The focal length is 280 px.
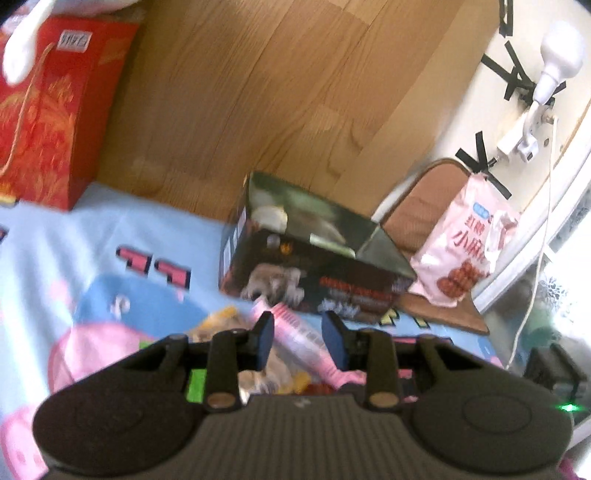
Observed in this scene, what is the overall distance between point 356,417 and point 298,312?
22.3 cm

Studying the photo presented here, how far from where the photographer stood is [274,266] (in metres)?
0.234

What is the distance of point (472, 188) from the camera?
344mm

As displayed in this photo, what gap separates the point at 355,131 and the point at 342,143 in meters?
0.024

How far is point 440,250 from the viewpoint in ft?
1.297

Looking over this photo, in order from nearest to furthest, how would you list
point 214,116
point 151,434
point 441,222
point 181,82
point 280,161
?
point 151,434, point 181,82, point 214,116, point 280,161, point 441,222

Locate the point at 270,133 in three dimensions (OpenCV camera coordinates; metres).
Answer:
(-0.038, -0.148, 0.311)

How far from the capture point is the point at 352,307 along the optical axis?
289 mm

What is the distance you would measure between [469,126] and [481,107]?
42 millimetres

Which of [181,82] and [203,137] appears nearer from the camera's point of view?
[181,82]

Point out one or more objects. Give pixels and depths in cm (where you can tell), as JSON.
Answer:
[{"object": "lamp", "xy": [554, 62]}, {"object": "white snack", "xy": [271, 218]}, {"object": "large pink snack bag", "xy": [465, 247], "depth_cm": 37.8}, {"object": "dark open box", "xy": [314, 258], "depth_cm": 23.8}]

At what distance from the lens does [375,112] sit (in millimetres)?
303

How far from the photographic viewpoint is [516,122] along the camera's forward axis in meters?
0.332

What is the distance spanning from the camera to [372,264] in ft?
0.839

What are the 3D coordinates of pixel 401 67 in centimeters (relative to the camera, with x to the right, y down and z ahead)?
(12.1, -22.8, 26.1)

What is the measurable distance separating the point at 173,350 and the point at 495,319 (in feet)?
2.511

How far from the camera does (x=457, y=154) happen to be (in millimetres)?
383

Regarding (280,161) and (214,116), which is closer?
(214,116)
